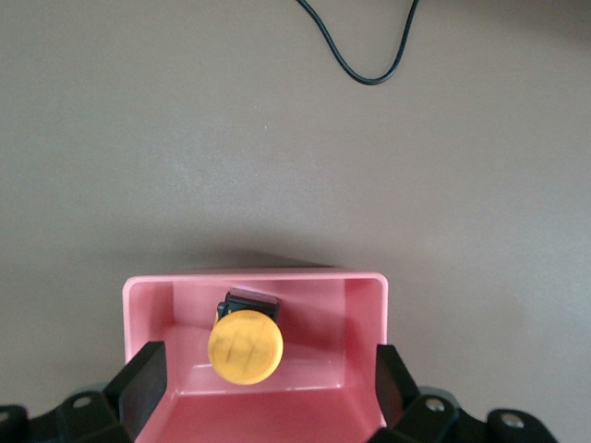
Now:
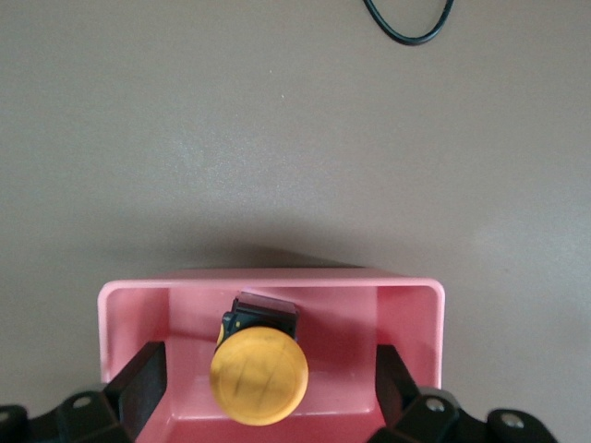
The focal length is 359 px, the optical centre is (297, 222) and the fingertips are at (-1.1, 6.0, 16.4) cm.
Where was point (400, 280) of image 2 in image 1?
[356, 274]
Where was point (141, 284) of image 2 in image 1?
[155, 279]
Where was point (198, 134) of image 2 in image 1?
[196, 158]
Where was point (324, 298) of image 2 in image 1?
[300, 292]
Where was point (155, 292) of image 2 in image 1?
[163, 286]
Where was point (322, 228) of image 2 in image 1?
[299, 235]
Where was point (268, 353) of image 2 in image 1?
[252, 328]
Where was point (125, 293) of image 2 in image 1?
[142, 286]
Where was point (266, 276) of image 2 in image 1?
[252, 272]
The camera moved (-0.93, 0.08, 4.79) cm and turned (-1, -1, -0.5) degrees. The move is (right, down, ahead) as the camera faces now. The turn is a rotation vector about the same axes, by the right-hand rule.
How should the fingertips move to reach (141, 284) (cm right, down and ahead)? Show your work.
Match in image 1: (155, 279)
Lens distortion: small
Corrected for the turn = (155, 279) rotated by (1, 1, 0.5) degrees = (162, 271)
Shift in x = 162 − 141 = 21 px
Pixels from centre = 162 − 297 = -135 px
Depth = (focal length × move right − pixels from centre × move ahead) / shift = (359 × (-0.93) − (-135) × 4.79) / 21 = (-333.87 − (-646.65)) / 21 = 312.78 / 21 = 14.9 cm
Right of the camera = (x − centre x) × depth / focal length = (141 − 297) × 14.9 / 359 = -6.5 cm
Down from the camera = (y − centre y) × depth / focal length = (284 − 222) × 14.9 / 359 = 2.6 cm
From the fingertips = (right, down, depth) − fingertips = (-6.5, 2.6, 14.9) − (-1.1, 6.0, 16.4) = (-5.4, -3.4, -1.5) cm
Between the fingers? no
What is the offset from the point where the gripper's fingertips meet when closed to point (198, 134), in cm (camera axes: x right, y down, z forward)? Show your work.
Match in image 1: (196, 158)
Lens distortion: small
Corrected for the turn = (196, 158) rotated by (1, 1, 0.5) degrees = (203, 151)
Shift in y = 151 − 134 = 17 px
Pixels from centre = 151 − 222 = -71 px
Depth = (focal length × move down − pixels from centre × move ahead) / shift = (359 × 0.08 − (-71) × 4.79) / 17 = (28.72 − (-340.09)) / 17 = 368.81 / 17 = 21.7 cm
Right of the camera = (x − centre x) × depth / focal length = (198 − 297) × 21.7 / 359 = -6.0 cm
Down from the camera = (y − centre y) × depth / focal length = (134 − 222) × 21.7 / 359 = -5.3 cm
From the fingertips = (right, down, depth) − fingertips = (-6.0, -5.3, 21.7) − (-1.1, 6.0, 16.4) = (-4.9, -11.3, 5.3) cm
Between the fingers? no
